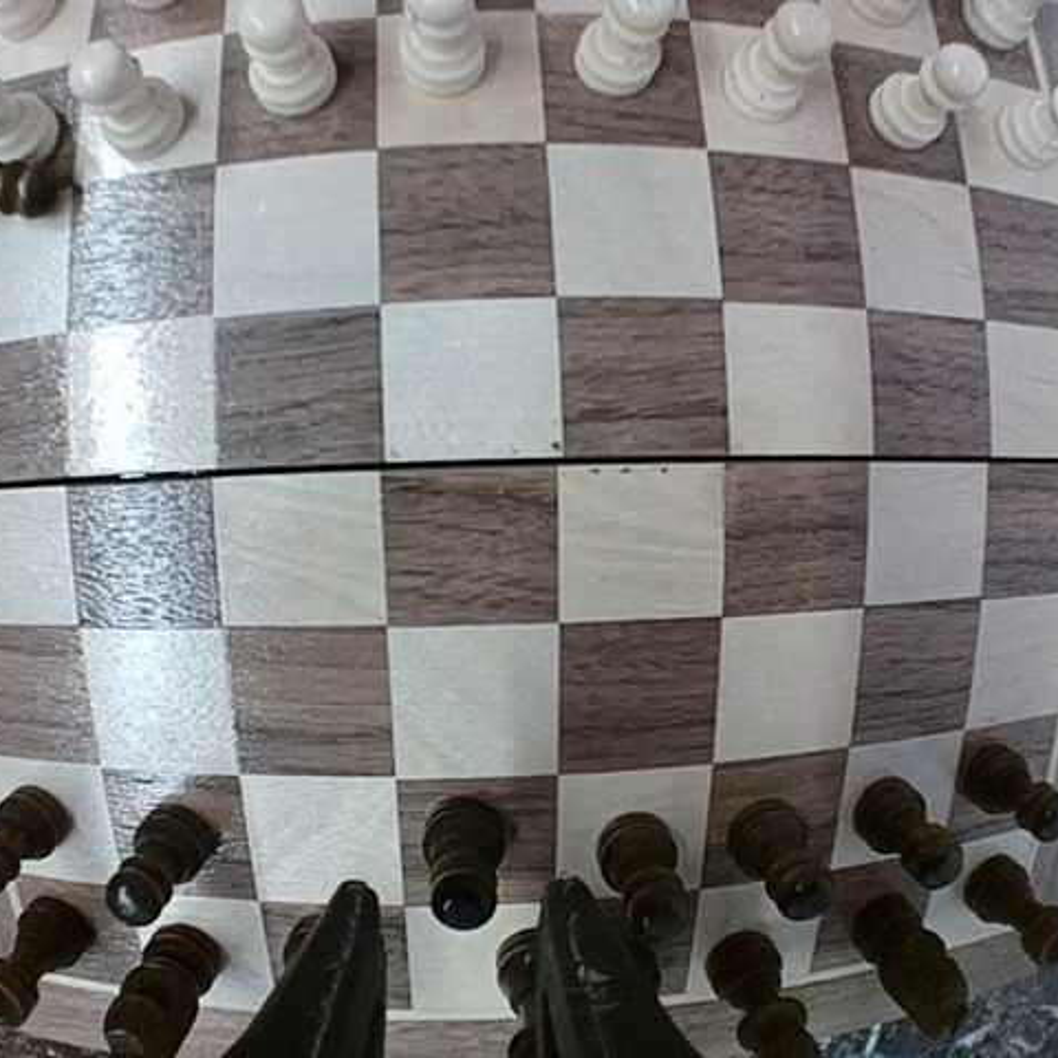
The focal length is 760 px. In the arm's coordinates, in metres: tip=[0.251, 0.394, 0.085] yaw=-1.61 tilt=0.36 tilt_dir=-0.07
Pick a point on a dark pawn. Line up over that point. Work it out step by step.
Dark pawn: pixel (29, 816)
Where the gripper would land: (459, 793)
Offset right in the image ≈ -0.088 m
Offset up in the image ≈ -0.008 m
Image right, in the arm's axes = (cos(yaw), sin(yaw)) = (cos(-1.61), sin(-1.61)) = (-0.039, -0.999)
Image up, in the arm's axes = (-sin(yaw), cos(yaw)) = (0.999, -0.039)
Move = offset right * image right + offset up * image up = -0.088 * (-0.039, -0.999) + (-0.008) * (0.999, -0.039) = (-0.005, 0.088) m
Goal = tip + move = (0.251, 0.394) + (-0.005, 0.088) = (0.246, 0.482) m
Distance to move = sqrt((-0.005)^2 + 0.088^2) = 0.088 m
Lined up before the move (within 0.02 m)? 0.088 >= 0.02, so no
